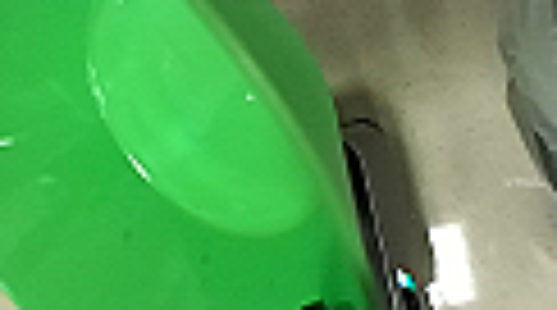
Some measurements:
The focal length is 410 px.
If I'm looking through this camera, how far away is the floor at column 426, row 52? 763 mm
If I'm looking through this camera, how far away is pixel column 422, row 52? 766 mm
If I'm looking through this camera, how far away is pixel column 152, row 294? 193 mm
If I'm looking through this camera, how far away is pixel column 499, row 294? 734 mm
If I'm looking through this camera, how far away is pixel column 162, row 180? 207 mm
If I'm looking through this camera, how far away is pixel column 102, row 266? 195 mm
